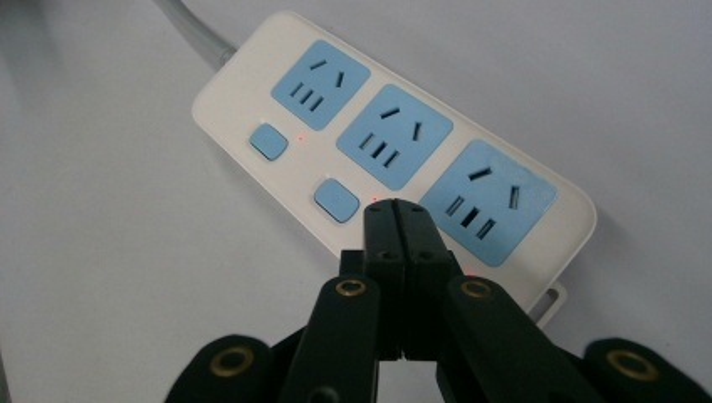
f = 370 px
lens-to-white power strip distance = 0.147 m
